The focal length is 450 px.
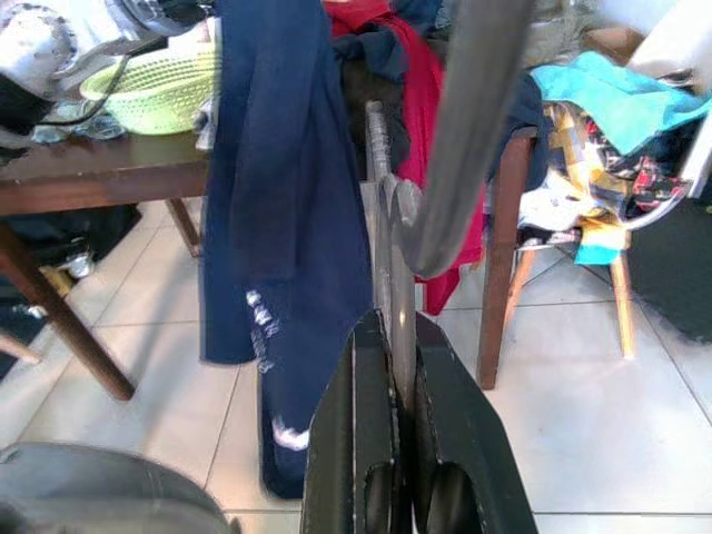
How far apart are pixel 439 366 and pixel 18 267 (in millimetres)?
1047

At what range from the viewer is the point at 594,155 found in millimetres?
751

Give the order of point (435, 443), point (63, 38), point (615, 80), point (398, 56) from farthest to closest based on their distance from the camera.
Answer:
point (615, 80) → point (398, 56) → point (63, 38) → point (435, 443)

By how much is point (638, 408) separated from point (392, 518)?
1046 millimetres

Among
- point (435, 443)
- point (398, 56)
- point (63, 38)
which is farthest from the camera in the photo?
point (398, 56)

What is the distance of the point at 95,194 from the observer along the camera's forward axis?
2.432 feet

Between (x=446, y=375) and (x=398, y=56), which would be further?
(x=398, y=56)

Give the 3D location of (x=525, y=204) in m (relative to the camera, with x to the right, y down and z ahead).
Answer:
(0.288, -0.095, 0.760)

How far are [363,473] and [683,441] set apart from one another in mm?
1031

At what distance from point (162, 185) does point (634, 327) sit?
3.480 feet

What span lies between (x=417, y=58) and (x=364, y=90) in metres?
0.09

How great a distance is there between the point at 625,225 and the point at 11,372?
5.184 ft

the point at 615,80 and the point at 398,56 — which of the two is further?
the point at 615,80

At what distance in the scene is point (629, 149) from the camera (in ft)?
2.42

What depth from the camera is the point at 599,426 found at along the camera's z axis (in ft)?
2.92

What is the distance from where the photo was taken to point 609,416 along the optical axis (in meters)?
0.90

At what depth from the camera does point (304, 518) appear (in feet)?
0.21

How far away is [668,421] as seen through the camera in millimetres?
867

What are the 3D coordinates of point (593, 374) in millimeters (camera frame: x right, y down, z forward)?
(524, 253, 982)

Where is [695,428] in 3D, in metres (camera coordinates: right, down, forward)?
(0.644, 0.321, 0.844)

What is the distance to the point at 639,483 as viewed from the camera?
0.80m

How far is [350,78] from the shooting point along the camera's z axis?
1.912ft

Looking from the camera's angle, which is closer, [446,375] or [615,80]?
[446,375]
